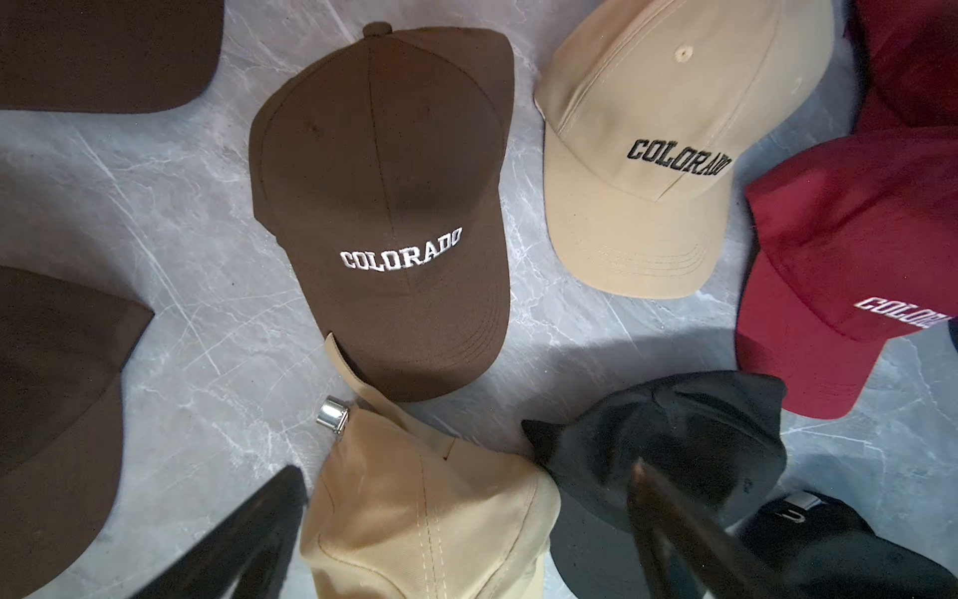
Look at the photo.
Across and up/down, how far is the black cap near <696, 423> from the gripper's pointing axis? right 6.8 inches and down 4.2 inches
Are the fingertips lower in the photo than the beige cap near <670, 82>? yes
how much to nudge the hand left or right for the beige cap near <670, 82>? right 5.0 inches
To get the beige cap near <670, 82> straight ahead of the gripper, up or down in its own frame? up
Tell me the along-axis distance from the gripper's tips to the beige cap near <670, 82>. roughly 7.1 inches
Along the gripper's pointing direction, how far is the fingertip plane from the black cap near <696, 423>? roughly 4.8 inches
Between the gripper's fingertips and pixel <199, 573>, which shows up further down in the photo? pixel <199, 573>
